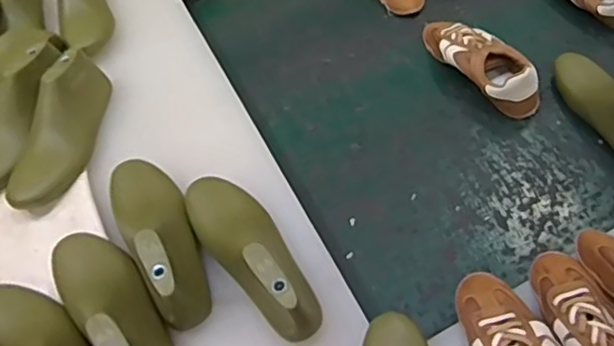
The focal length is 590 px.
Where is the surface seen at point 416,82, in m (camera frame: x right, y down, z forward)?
(0.178, -0.146, 0.937)

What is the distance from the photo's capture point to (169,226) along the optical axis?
77.3 centimetres

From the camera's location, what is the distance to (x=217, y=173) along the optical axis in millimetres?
825

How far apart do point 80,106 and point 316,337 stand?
1.634 feet

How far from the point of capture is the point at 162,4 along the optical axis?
43.35 inches

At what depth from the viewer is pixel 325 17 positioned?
3.520 ft

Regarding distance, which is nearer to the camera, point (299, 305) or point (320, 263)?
point (299, 305)

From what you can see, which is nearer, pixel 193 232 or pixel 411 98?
pixel 193 232

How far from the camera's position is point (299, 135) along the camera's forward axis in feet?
3.021

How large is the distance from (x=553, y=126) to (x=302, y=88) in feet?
1.331

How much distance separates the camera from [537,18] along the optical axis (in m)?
0.978

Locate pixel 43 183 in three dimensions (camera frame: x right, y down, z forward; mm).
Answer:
(-351, 12, 865)

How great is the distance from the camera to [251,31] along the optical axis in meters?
1.077

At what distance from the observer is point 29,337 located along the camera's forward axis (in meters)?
0.705

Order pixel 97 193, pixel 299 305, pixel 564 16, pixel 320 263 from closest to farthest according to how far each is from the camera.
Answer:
pixel 299 305
pixel 320 263
pixel 97 193
pixel 564 16

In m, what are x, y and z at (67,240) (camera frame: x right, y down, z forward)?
(-0.288, 0.081, 0.783)

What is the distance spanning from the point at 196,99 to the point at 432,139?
1.197ft

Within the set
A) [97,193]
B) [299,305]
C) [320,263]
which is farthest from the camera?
[97,193]

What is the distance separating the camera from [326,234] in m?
0.811

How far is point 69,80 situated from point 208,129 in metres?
0.210

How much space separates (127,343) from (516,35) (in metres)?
0.759

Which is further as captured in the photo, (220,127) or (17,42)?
(17,42)

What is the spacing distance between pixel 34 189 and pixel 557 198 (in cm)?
70.7
